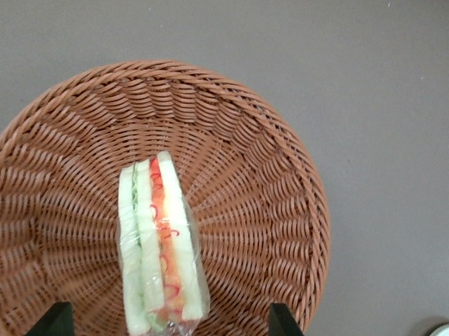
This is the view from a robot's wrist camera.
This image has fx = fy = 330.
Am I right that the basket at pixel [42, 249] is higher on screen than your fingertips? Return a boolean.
True.
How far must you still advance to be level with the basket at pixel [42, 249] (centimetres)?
Still 14.7 centimetres.
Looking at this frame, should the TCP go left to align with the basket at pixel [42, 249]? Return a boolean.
true
